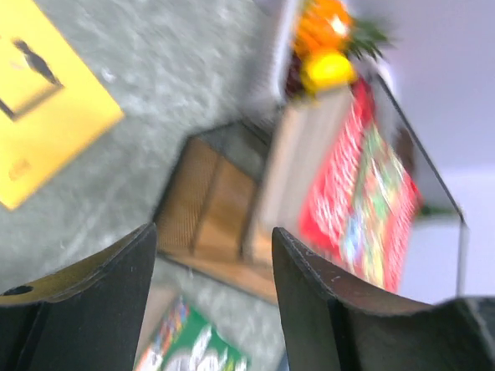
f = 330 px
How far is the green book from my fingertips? 27.1 centimetres
